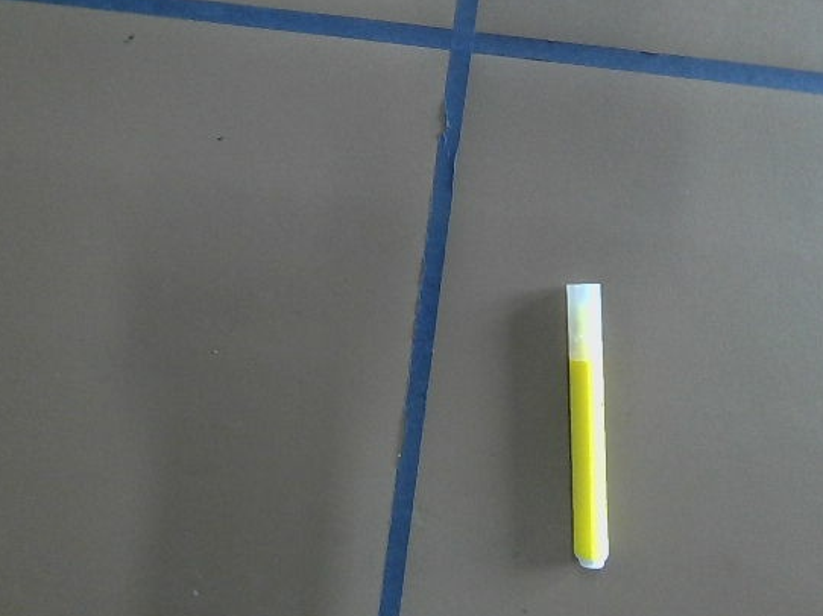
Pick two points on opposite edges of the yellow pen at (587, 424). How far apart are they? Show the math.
True size ≈ 13.4 cm
Edge pixels: (584, 284), (591, 567)
Apparent size = √((591 − 584)² + (567 − 284)²) = 283 px
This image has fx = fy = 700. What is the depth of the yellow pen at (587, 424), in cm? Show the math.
Distance = focal length × true size ÷ apparent size = 700 × 13.4 ÷ 283 = 33.1 cm
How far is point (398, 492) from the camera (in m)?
0.341
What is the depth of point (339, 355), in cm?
34.1
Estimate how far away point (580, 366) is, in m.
0.331
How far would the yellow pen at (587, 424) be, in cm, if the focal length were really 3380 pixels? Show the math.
Distance = focal length × true size ÷ apparent size = 3380 × 13.4 ÷ 283 = 160.0 cm
